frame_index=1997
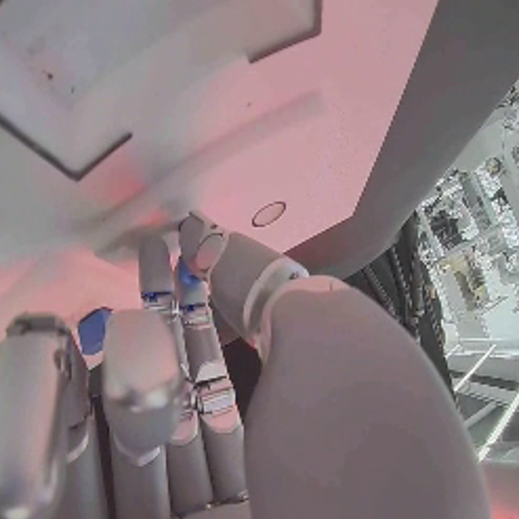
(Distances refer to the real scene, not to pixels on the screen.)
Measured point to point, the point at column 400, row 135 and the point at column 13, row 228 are 20 cm apart.
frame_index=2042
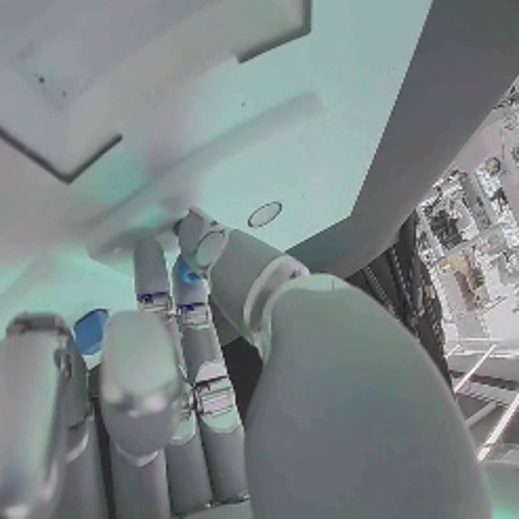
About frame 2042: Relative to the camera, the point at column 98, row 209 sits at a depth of 10 cm.
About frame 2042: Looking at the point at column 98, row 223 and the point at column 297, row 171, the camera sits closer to the point at column 98, row 223.
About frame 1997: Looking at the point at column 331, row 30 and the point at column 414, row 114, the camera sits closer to the point at column 331, row 30.
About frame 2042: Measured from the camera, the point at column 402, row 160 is 21 cm away.
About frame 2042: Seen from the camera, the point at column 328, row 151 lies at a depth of 15 cm.
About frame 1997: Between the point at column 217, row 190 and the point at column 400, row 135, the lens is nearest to the point at column 217, row 190.
